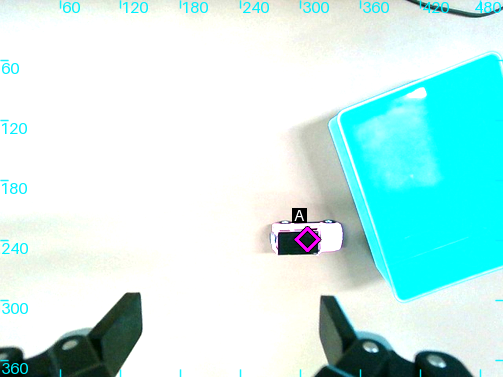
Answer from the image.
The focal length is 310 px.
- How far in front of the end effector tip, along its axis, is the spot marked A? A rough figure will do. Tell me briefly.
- Approx. 0.36 meters.
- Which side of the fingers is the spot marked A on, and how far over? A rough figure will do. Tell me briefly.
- Looks like 0.11 meters to the right.
